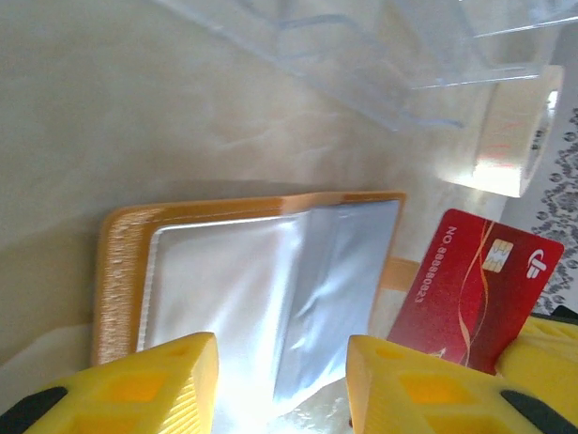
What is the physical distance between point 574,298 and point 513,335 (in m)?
0.55

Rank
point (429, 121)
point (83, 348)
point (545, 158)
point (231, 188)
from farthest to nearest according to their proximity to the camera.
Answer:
point (545, 158) > point (429, 121) > point (231, 188) > point (83, 348)

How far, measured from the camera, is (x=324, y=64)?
12.7 centimetres

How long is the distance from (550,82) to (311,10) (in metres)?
0.28

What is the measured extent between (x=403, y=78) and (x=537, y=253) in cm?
9.7

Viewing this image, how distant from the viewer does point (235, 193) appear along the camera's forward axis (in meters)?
0.11

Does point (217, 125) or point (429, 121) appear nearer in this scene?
point (217, 125)

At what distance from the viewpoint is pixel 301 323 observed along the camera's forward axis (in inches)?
5.78

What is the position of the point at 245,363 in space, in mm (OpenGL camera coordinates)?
(-15, -50, -126)

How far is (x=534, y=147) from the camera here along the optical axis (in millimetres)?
370

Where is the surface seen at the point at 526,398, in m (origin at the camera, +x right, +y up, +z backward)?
(0.040, -0.030, -0.062)

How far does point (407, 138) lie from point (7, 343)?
7.39 inches

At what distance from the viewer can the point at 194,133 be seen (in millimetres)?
95

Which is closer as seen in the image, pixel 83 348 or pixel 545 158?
pixel 83 348

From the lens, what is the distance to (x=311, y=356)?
162 mm

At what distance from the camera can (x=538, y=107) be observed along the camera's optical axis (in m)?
0.29

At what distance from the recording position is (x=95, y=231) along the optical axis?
8.1 centimetres

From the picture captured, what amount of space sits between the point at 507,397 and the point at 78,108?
94mm

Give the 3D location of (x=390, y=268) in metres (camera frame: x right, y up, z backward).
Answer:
(0.059, -0.030, -0.216)

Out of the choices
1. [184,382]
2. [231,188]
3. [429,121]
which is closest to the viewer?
[184,382]

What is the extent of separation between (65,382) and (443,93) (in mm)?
229

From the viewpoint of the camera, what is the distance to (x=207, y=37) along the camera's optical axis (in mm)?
90
